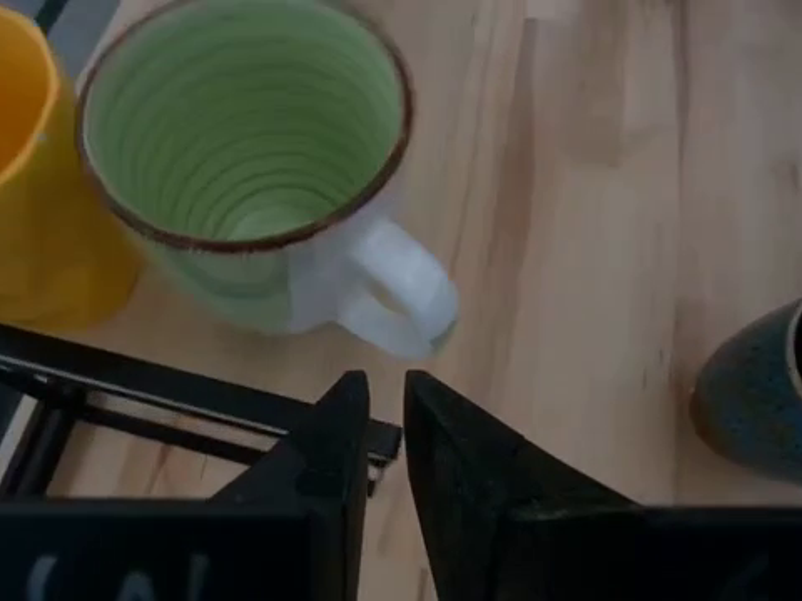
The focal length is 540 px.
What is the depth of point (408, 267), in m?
0.14
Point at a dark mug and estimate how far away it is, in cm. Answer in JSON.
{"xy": [784, 393], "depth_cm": 26.0}
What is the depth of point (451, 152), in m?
0.44
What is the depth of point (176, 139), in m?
0.16
